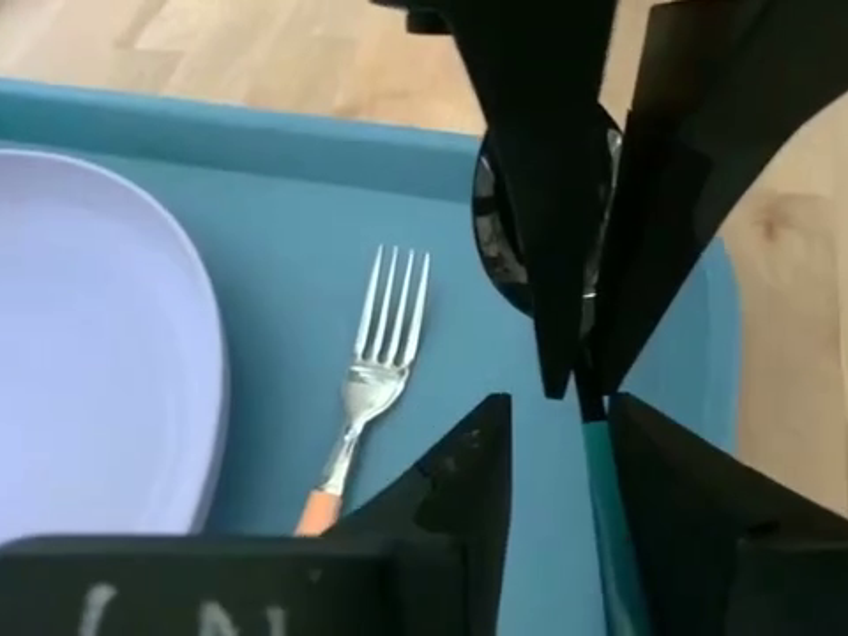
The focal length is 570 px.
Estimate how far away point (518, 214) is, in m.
0.094
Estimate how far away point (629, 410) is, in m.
0.092
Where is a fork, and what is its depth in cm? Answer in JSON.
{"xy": [378, 373], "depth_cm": 21.3}
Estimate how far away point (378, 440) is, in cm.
20.6
